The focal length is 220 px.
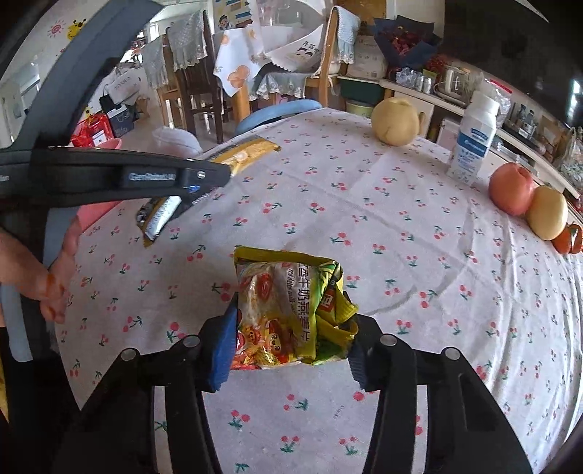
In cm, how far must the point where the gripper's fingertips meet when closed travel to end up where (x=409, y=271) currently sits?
9.1

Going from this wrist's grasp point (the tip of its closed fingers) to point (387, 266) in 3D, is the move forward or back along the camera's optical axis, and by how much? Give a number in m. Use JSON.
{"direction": "forward", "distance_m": 0.028}

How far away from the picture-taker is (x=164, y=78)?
106.2 cm

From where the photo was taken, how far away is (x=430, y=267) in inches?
6.13

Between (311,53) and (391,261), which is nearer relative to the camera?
(391,261)

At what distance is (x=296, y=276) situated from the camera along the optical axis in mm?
97

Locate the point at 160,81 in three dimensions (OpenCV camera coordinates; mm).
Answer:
(-958, -1152, 1098)

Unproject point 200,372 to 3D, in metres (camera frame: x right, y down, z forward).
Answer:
(-0.031, 0.044, 0.061)

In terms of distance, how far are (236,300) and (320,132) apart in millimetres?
308

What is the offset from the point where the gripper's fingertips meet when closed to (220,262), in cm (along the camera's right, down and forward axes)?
(-5.5, -2.1, 3.2)

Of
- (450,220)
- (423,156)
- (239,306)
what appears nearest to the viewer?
(239,306)

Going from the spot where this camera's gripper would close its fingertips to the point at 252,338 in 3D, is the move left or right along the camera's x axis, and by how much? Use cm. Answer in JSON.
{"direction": "left", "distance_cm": 1.9}

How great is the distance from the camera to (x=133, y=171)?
0.069m

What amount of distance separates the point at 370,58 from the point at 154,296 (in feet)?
5.220

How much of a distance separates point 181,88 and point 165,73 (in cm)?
18.4

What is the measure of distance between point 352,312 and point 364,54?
1.587m

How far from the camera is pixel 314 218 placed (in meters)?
0.192

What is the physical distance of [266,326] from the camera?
0.306 ft

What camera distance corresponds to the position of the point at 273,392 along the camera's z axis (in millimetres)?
103

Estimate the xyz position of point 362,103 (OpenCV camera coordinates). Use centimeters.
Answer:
(44.6, -88.8, 120.4)

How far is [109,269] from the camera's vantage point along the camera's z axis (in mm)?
154

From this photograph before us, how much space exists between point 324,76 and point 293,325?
54.61 inches

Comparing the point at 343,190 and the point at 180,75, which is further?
the point at 180,75

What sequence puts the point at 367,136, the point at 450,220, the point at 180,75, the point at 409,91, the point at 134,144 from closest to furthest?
the point at 450,220 → the point at 367,136 → the point at 409,91 → the point at 180,75 → the point at 134,144

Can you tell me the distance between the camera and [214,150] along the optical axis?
0.288 m

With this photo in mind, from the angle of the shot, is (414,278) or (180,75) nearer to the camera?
(414,278)

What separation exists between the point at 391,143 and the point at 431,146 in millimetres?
103
